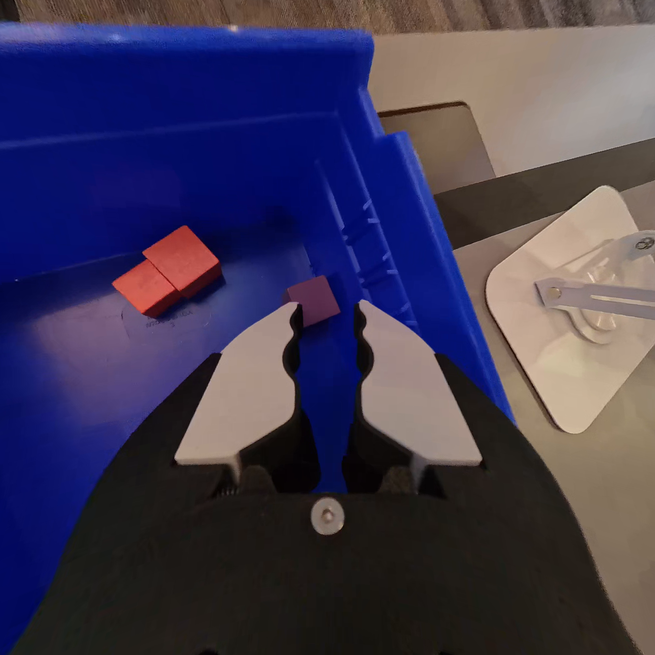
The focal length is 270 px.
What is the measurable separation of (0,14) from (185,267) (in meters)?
1.31

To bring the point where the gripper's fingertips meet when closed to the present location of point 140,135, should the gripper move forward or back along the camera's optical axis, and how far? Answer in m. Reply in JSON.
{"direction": "back", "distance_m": 0.048}

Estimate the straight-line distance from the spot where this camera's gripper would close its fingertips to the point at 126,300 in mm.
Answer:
112

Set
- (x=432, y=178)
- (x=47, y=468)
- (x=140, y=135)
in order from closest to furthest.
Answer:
1. (x=140, y=135)
2. (x=47, y=468)
3. (x=432, y=178)

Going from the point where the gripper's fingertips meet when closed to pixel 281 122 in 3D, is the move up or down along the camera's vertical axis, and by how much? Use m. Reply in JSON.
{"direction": "up", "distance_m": 0.072}

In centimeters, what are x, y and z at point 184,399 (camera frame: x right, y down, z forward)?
(-4.0, 2.0, 7.6)

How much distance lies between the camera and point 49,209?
0.11 m

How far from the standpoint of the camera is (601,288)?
19.5cm

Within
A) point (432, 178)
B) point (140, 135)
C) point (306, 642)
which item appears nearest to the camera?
point (306, 642)

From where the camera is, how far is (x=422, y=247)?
101 millimetres

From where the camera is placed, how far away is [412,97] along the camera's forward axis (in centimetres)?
22.8

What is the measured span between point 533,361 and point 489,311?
0.196 ft

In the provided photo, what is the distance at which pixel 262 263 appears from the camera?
0.17 metres

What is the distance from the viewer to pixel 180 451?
0.06m

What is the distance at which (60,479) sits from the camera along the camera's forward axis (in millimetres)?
136

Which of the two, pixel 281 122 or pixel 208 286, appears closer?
pixel 281 122

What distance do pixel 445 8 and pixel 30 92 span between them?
1.93m

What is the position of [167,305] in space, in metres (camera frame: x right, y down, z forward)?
(-0.089, -0.012, 0.153)

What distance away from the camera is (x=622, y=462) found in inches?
10.30

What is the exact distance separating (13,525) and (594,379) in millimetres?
418

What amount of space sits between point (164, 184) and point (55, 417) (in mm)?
127

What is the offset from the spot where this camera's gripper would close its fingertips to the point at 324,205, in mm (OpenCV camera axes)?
(-2, -54, 2)

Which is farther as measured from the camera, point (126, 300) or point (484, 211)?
point (484, 211)

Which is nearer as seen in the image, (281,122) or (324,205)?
(281,122)

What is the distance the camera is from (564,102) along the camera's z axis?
285mm

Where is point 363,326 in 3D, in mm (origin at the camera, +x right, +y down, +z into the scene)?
(15, 0, 113)

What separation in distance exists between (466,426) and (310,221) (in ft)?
0.45
